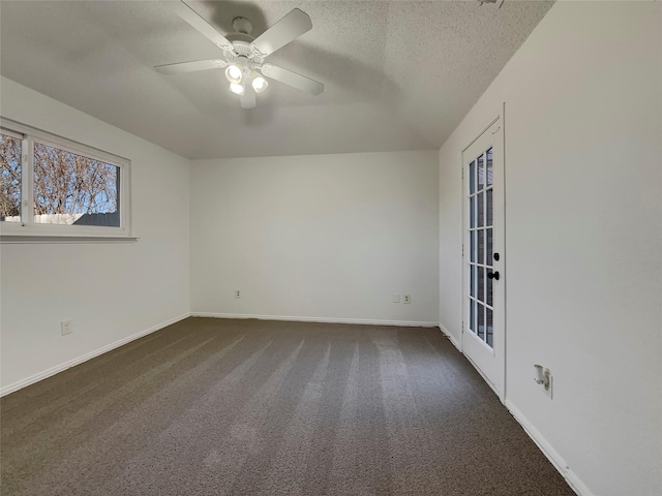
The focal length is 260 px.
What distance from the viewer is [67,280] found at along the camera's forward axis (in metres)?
2.26

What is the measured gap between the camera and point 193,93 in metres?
2.06

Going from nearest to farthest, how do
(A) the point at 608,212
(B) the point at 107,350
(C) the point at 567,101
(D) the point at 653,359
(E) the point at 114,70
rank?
1. (D) the point at 653,359
2. (A) the point at 608,212
3. (C) the point at 567,101
4. (E) the point at 114,70
5. (B) the point at 107,350

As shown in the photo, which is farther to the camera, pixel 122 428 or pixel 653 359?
pixel 122 428

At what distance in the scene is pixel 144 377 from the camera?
2061mm

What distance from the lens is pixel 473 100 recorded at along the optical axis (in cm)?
214

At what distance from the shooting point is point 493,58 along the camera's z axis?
165 cm

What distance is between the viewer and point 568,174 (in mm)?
1195

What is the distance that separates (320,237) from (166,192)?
6.86 feet

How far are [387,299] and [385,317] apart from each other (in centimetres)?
25

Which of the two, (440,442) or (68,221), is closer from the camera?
(440,442)

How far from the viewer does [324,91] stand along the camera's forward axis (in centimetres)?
205

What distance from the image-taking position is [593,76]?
1.06m

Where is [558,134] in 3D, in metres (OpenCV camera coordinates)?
(1.11, -0.55, 1.25)

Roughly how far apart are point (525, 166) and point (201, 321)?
12.6 ft

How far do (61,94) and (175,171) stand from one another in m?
1.45

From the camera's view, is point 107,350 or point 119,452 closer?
point 119,452

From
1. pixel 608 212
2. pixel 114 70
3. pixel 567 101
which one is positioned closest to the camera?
pixel 608 212

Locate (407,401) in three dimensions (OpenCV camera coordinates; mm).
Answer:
(520, 1050, 1760)

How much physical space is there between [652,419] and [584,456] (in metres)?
0.42

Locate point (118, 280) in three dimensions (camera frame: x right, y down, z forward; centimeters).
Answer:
(-224, 34, 272)

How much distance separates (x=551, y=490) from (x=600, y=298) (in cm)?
88

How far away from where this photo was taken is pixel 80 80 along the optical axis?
1892 millimetres
